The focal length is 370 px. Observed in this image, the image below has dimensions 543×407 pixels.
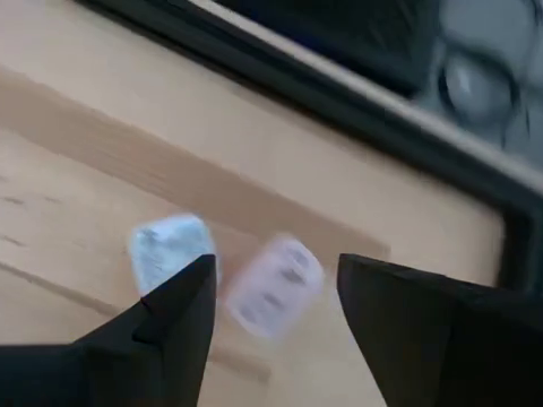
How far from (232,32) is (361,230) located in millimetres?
134

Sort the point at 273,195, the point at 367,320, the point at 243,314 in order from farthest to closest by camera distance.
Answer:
the point at 273,195 > the point at 243,314 > the point at 367,320

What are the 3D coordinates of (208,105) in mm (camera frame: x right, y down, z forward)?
(-36, -55, 204)

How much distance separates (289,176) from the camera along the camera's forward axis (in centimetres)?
21.1

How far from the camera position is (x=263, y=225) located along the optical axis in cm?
20.1

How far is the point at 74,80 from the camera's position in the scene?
185 millimetres

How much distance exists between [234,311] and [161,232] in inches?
1.89

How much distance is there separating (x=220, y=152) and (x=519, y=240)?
184mm

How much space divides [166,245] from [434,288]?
119 mm

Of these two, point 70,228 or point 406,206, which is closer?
point 70,228

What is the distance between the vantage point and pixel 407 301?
77 mm

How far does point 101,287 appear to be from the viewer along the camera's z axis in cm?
17.1

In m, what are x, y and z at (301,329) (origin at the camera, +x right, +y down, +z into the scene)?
(0.015, 0.067, 0.195)

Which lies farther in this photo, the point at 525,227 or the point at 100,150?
the point at 525,227

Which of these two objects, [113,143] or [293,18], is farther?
[293,18]

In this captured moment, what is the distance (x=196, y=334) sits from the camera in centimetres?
7.7

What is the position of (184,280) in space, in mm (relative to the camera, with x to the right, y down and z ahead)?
(-21, 18, 86)

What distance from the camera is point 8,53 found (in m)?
0.177

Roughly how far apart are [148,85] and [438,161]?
171 millimetres

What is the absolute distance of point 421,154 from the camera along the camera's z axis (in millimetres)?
219

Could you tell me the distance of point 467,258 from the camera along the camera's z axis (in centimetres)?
23.6

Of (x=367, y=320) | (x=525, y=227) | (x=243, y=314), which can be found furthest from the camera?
(x=525, y=227)

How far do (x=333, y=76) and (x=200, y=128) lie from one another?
8.4cm
